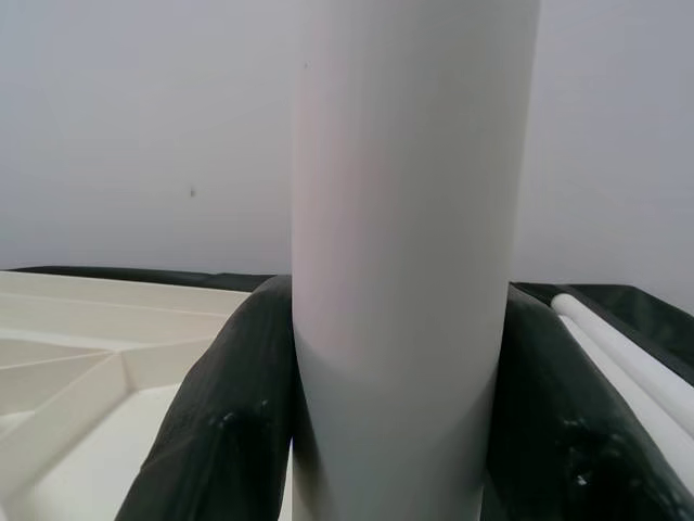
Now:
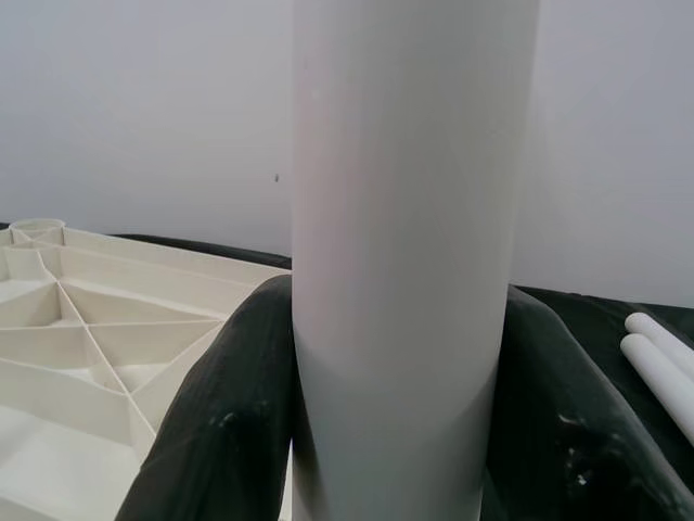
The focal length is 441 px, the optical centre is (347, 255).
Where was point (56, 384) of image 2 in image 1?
out of view
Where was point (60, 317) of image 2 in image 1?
out of view
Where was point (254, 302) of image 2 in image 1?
on the gripper
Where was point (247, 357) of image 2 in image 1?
on the gripper
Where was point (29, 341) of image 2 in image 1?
out of view
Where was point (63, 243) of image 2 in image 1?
out of view
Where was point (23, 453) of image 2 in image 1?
out of view
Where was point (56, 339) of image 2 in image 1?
out of view
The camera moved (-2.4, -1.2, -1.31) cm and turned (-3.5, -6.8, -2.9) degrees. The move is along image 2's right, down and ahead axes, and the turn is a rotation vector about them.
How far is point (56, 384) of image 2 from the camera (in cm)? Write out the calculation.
Same point in image 1: out of view, so can't triangulate
Depth by eye ~ 25.3 cm
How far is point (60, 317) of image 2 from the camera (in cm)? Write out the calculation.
Same point in image 1: out of view, so can't triangulate
Depth by eye ~ 36.2 cm
